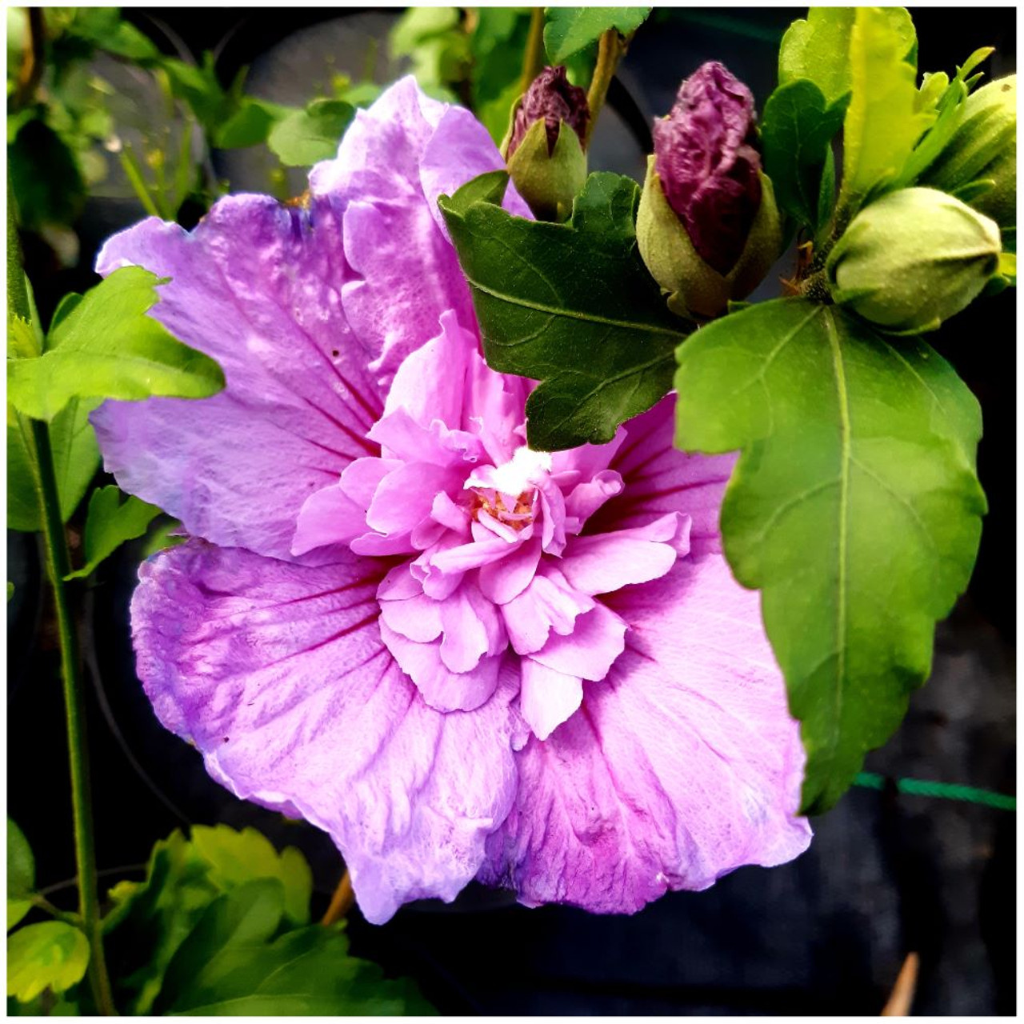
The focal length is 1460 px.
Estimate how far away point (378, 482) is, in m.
0.186
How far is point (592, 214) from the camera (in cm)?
17.0
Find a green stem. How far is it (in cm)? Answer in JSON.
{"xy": [69, 650], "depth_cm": 19.8}
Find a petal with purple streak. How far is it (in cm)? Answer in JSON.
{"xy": [322, 714], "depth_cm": 18.2}
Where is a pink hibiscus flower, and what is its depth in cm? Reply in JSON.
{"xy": [438, 564], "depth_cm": 18.5}
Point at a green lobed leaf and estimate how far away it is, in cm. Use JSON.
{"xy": [840, 508], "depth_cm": 15.1}
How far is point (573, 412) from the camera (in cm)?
17.1
